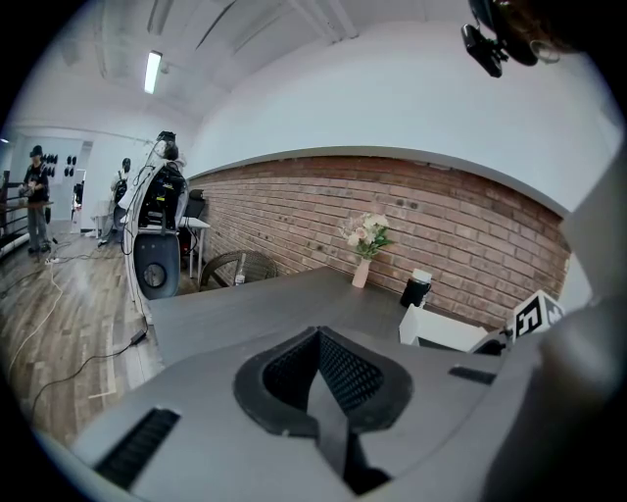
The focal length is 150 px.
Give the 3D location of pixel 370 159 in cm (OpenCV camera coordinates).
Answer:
(31.8, -53.1, 73.8)

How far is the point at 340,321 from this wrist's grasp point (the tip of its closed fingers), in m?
0.291

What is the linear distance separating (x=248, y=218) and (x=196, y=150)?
2.845 meters

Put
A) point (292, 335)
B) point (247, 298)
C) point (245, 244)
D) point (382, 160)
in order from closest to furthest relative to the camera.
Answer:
point (292, 335) < point (247, 298) < point (382, 160) < point (245, 244)

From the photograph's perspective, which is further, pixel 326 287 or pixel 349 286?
pixel 349 286

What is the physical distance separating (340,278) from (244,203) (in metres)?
1.247

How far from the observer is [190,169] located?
241.9cm

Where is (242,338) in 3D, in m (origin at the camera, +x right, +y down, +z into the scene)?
(-0.131, 0.157, 0.229)

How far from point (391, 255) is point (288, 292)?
0.550 m

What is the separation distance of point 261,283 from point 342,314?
10.57 inches

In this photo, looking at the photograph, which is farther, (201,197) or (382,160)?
(201,197)

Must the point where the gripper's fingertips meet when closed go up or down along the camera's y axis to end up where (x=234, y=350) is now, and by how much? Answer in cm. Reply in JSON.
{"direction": "down", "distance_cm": 10.9}

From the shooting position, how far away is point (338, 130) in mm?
687

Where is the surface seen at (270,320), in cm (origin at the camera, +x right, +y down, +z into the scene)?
(-9.8, 15.2, 30.3)

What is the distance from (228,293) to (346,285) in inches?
18.23

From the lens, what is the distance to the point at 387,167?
696mm

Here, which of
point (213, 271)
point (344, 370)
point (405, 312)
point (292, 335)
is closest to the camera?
point (344, 370)

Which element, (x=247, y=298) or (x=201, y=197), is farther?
(x=201, y=197)

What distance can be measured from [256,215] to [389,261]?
44.91 inches

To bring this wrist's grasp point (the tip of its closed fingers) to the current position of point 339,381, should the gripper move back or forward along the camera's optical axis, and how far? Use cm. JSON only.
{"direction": "back", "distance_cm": 3.3}

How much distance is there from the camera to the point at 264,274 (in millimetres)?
1046

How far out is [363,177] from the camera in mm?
769

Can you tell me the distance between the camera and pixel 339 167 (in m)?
0.842

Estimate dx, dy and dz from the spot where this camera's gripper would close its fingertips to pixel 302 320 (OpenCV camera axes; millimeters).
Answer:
(-39, 110, 223)

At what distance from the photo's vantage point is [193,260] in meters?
1.945

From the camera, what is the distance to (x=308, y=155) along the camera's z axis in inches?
35.27

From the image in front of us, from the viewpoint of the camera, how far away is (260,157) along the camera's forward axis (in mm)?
1079
